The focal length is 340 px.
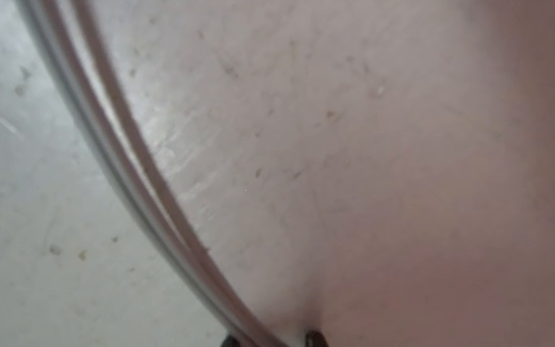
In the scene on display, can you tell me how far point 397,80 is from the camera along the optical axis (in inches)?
2.43

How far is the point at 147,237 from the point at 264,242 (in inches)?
1.06

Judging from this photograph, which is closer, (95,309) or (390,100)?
(390,100)

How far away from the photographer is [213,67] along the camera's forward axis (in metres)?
0.060

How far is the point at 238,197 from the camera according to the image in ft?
0.241

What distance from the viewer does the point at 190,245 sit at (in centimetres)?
8.0

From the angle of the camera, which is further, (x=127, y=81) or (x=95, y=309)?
(x=95, y=309)

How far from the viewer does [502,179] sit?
73 millimetres

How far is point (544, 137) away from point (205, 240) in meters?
0.073

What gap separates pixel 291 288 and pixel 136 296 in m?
0.039

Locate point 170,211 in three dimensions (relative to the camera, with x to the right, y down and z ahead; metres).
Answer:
(-0.024, 0.008, 0.075)

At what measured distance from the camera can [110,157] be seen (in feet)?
0.223

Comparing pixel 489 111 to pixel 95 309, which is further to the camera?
pixel 95 309

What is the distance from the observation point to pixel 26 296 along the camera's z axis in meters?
0.087

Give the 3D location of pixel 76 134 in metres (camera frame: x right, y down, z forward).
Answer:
(-0.039, -0.007, 0.065)

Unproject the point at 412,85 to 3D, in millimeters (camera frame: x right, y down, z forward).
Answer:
(25, -15, 62)

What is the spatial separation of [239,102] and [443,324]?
80 millimetres

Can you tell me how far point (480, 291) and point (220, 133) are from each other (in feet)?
0.249

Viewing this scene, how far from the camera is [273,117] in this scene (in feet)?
0.212

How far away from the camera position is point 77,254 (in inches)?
3.15
